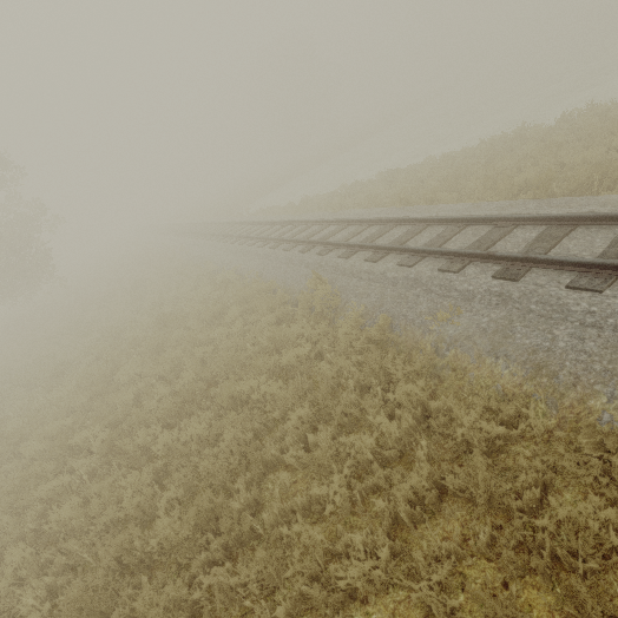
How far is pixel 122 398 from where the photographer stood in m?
9.10

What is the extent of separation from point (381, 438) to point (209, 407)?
13.8 feet

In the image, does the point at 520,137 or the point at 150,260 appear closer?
the point at 520,137

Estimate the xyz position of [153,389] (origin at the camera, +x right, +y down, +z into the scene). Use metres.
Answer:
(-3.46, 1.79, 8.62)

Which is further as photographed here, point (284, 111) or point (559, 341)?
point (284, 111)

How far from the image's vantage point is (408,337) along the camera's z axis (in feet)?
21.6

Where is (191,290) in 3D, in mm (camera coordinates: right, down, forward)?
(-4946, -801, 16157)

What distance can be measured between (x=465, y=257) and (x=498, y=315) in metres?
1.91

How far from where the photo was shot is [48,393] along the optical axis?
12.3 m

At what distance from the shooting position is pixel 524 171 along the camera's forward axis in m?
11.3

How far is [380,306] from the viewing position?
7648mm

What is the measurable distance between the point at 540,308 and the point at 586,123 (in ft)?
37.9

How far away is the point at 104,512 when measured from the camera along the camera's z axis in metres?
6.19

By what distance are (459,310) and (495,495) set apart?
309 centimetres

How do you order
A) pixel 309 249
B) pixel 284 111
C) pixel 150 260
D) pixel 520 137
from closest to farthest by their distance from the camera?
1. pixel 309 249
2. pixel 520 137
3. pixel 150 260
4. pixel 284 111

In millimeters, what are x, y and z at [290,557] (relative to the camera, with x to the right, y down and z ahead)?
(-194, 2714, 4211)

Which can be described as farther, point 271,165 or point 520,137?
point 271,165

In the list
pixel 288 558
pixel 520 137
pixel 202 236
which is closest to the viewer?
pixel 288 558

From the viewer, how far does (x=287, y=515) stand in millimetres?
4844

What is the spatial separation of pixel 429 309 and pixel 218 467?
4.36 m

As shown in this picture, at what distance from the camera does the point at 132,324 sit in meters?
13.6
